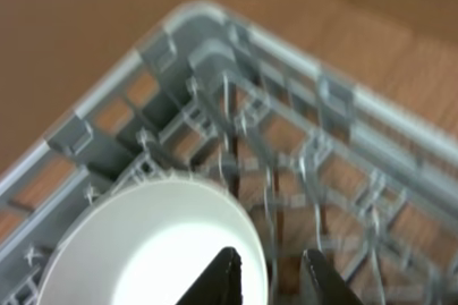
the white bowl at (136, 270) offset from fingertips (centimetres; count left and up and forward as positive): [8.0, -9.4, 9.3]
